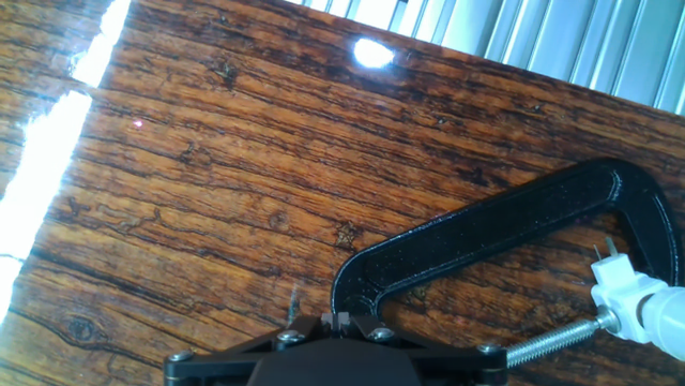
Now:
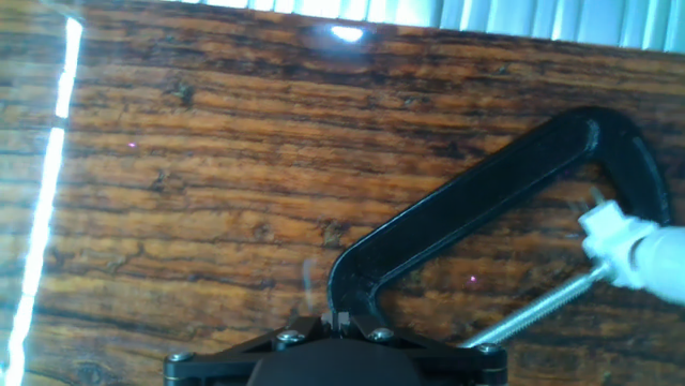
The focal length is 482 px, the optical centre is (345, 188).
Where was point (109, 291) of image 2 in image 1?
[117, 250]
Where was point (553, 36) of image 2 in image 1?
[591, 86]
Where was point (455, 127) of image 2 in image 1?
[483, 154]
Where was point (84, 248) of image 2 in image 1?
[100, 203]
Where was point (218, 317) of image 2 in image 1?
[219, 296]
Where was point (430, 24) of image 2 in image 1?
[475, 52]
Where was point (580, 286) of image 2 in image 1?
[582, 332]
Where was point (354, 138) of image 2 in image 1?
[383, 147]
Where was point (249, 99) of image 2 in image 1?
[289, 91]
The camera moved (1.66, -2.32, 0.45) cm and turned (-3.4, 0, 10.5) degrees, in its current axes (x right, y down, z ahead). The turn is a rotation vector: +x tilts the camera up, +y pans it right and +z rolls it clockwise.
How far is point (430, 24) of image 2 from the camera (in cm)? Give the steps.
In image 1: (475, 52)
Lens distortion: small
With the camera's turn undone = (475, 52) rotated by (3.4, 0, -10.5) degrees = (447, -1)
Shift in y = -1 - 24 = -25 px
Pixels from centre = -1 - 188 = -189 px
Depth = (focal length * move down - pixels from centre * move ahead) / shift = (482 * (-2.32) - (-189) * 0.45) / (-25) = (-1118.24 - (-85.05)) / (-25) = -1033.19 / (-25) = 41.3 cm
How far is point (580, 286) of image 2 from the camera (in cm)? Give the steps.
In image 1: (582, 332)
Lens distortion: small
With the camera's turn undone = (582, 332) rotated by (3.4, 0, -10.5) degrees = (598, 257)
Shift in y = 257 - 286 = -29 px
Pixels from centre = 257 - 188 = 69 px
Depth = (focal length * move down - pixels from centre * move ahead) / shift = (482 * (-2.32) - 69 * 0.45) / (-29) = (-1118.24 - 31.05) / (-29) = -1149.29 / (-29) = 39.6 cm
